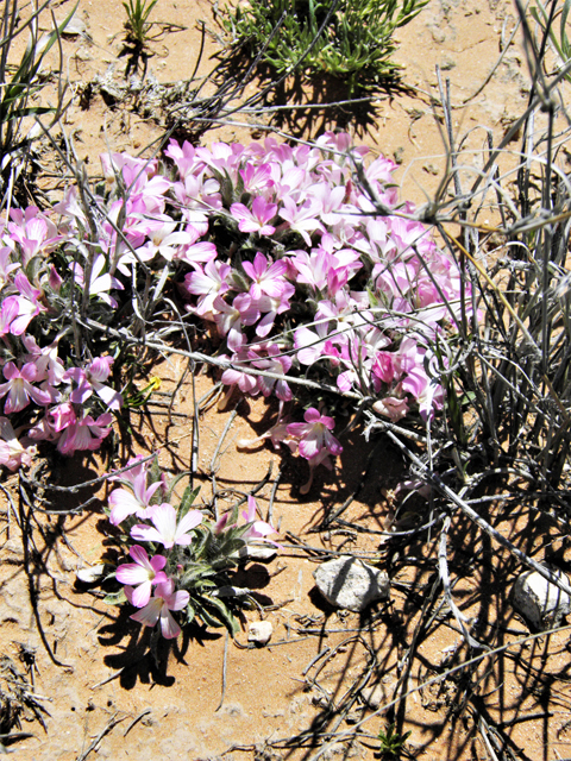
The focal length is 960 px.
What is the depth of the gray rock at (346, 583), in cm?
43.6
